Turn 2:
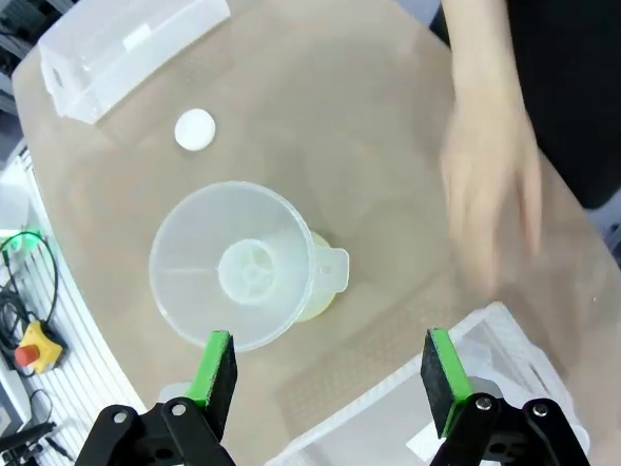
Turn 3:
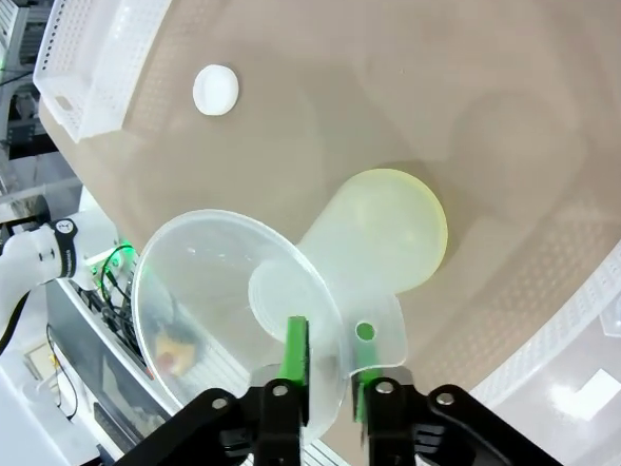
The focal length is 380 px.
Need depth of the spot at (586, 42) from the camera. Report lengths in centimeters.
Maybe 20.8 centimetres.

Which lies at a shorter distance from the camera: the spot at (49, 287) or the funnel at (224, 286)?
the funnel at (224, 286)

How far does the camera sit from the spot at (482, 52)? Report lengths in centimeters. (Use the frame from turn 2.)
28.3 centimetres.

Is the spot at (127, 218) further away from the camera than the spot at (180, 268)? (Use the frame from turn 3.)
yes

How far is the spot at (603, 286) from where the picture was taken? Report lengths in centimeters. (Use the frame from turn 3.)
The depth is 20.2 centimetres.

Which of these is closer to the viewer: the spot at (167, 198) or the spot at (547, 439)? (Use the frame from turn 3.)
The spot at (547, 439), I think.

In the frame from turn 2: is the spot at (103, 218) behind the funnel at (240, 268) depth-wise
yes

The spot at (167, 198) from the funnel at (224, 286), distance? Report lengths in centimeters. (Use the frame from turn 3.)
32.5 centimetres

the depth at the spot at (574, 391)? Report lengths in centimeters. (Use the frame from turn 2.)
Roughly 35.7 centimetres.

